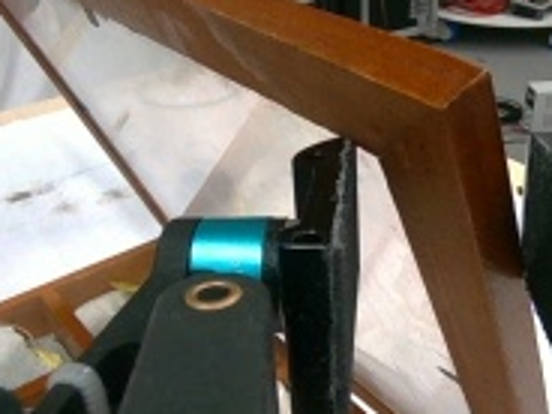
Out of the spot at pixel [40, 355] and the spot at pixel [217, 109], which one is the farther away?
the spot at pixel [40, 355]
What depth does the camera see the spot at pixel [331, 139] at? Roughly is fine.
12 cm
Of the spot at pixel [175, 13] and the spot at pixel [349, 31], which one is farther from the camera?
the spot at pixel [175, 13]
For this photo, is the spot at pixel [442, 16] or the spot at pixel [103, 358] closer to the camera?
the spot at pixel [103, 358]
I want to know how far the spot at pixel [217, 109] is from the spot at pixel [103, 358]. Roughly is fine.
11 cm
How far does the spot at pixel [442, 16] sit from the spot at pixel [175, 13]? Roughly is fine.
284 cm
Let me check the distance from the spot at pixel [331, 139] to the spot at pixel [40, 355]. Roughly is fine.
23 cm
